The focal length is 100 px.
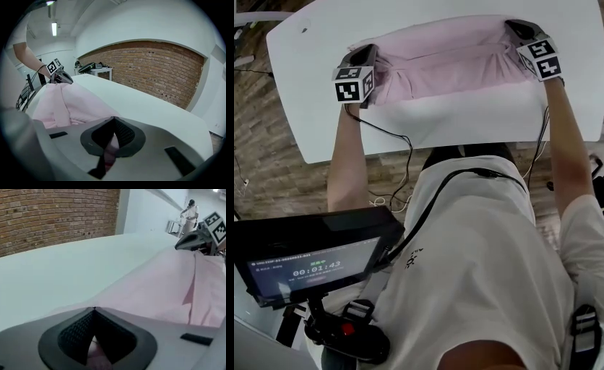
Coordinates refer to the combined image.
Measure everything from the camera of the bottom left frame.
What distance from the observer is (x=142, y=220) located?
215.1 centimetres

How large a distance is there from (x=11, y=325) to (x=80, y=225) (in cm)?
137.2

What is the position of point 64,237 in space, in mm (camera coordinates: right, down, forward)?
(-628, -545, 1089)

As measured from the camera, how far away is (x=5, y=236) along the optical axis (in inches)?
21.90

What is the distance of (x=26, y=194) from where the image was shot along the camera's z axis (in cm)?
47.3

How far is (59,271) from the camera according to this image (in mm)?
165

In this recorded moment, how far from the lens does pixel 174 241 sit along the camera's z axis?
49.3 centimetres

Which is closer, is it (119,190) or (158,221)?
(119,190)

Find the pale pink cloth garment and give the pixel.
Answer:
[169, 286]

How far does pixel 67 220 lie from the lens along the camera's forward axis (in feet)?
3.200

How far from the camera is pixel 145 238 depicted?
41.0 centimetres

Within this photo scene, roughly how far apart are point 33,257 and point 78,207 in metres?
1.176

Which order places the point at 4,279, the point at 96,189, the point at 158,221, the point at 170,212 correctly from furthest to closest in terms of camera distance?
1. the point at 170,212
2. the point at 158,221
3. the point at 96,189
4. the point at 4,279

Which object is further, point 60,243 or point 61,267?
point 60,243

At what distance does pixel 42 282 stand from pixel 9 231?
3.656 ft

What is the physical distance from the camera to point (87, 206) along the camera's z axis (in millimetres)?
1031

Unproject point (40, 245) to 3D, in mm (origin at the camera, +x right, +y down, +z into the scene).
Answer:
(-872, -391, 911)

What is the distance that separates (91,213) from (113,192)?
51.5 cm
